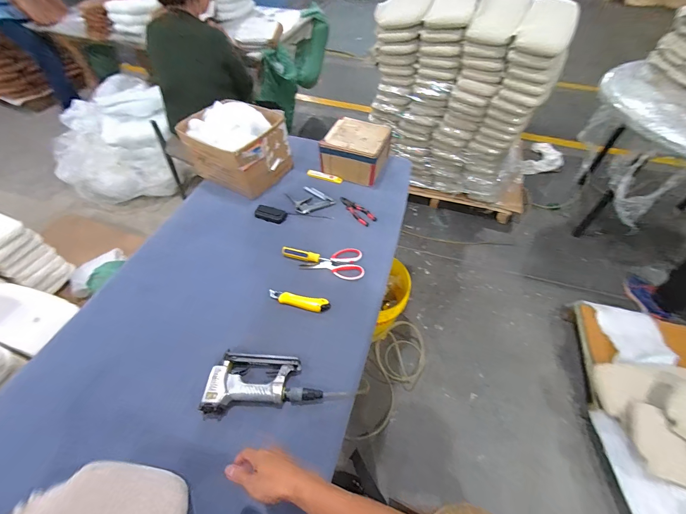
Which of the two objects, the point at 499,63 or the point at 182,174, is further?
the point at 182,174

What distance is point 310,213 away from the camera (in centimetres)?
104.0

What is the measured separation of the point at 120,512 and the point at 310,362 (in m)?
0.410

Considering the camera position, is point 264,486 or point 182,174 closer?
point 264,486

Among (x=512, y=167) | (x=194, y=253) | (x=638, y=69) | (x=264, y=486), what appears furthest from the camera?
(x=512, y=167)

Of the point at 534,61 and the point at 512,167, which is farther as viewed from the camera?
the point at 512,167

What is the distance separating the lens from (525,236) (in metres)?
2.034

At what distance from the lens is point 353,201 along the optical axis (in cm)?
108.7

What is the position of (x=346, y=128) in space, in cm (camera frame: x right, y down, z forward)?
(1.4, -47.1, 110.3)

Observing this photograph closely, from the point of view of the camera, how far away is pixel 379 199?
3.573ft

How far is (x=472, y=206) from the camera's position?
2044 mm

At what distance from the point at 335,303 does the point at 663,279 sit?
1905mm

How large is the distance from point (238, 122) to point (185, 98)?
0.952 metres

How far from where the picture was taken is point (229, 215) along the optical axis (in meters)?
1.010

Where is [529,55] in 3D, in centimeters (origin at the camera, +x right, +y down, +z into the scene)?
(82.1, -88.4, 132.2)

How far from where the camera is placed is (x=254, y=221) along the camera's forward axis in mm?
1002

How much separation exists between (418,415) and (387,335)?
389mm

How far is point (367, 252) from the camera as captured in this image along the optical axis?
927 millimetres

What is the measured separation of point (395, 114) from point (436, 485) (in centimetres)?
186.8

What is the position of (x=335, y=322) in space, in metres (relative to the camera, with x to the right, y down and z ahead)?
(-0.019, 0.175, 0.808)

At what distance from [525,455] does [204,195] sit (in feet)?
5.271

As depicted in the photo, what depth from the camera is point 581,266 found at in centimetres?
190.6

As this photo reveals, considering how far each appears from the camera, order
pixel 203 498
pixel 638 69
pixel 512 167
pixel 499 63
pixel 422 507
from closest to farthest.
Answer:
1. pixel 203 498
2. pixel 422 507
3. pixel 499 63
4. pixel 638 69
5. pixel 512 167
